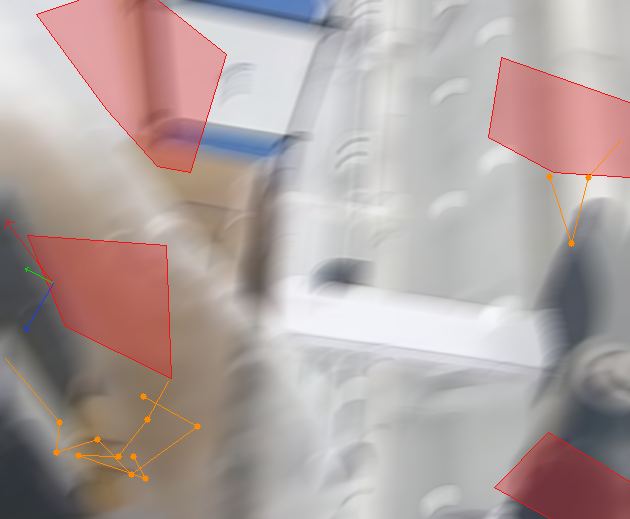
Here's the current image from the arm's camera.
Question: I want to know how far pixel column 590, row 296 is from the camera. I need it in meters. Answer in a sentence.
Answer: Its depth is about 0.10m.

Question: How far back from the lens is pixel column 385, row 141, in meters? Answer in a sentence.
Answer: It's 7.70m away.

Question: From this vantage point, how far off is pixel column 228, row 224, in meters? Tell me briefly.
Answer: Roughly 0.18m.

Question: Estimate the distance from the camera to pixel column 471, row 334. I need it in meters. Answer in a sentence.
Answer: I'd estimate 6.21m.

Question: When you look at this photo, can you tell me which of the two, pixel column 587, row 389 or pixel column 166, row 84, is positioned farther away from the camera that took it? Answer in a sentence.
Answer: My answer is pixel column 166, row 84.

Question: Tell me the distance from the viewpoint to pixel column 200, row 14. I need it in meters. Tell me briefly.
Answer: Approximately 3.15m.

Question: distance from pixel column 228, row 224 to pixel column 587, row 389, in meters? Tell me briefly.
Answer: Best guess: 0.12m.

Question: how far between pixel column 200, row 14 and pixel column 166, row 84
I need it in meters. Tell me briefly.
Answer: roughly 0.83m

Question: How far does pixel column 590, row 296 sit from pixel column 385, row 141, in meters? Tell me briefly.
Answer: Best guess: 7.81m.

